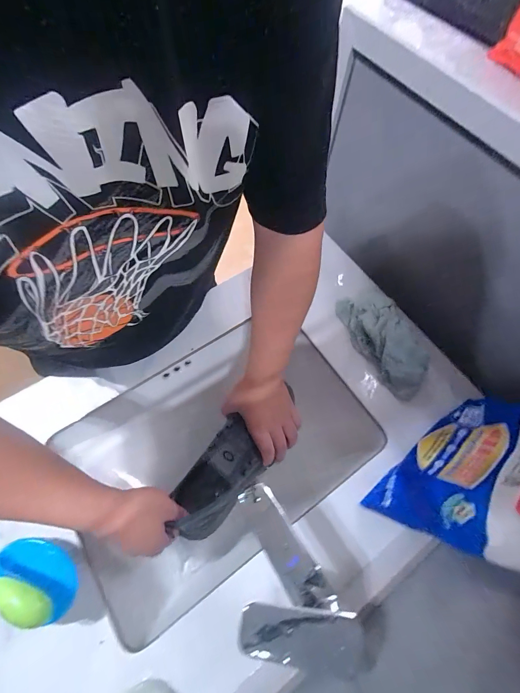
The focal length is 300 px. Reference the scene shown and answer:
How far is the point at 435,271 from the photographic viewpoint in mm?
545

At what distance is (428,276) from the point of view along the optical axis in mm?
564

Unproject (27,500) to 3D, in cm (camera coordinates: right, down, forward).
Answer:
(-21.7, 14.4, 27.9)

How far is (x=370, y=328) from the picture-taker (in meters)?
0.492

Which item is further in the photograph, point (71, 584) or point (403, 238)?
point (403, 238)

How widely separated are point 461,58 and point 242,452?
58.5cm

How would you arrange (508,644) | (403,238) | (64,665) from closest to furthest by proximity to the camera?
(64,665), (508,644), (403,238)

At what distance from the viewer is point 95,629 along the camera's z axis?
13.85 inches

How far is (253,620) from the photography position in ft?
0.799

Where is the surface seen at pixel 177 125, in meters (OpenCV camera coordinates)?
(-0.050, -0.134, 0.181)

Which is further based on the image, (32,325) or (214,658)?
(214,658)

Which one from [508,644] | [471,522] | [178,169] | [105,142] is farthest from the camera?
[508,644]

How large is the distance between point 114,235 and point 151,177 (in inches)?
2.37

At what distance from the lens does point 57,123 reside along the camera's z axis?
15.6 centimetres

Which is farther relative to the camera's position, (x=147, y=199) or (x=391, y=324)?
(x=391, y=324)

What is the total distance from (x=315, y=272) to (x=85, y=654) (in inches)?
20.31

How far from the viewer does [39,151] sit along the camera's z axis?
0.535ft

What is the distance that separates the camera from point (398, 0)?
0.394 m

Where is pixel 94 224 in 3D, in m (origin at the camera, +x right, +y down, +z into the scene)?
(-0.125, -0.093, 0.226)

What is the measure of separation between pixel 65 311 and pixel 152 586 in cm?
41.3

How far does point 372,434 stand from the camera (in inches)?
18.13

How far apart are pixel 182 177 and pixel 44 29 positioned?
8.8 centimetres

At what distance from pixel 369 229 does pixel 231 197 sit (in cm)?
52.4
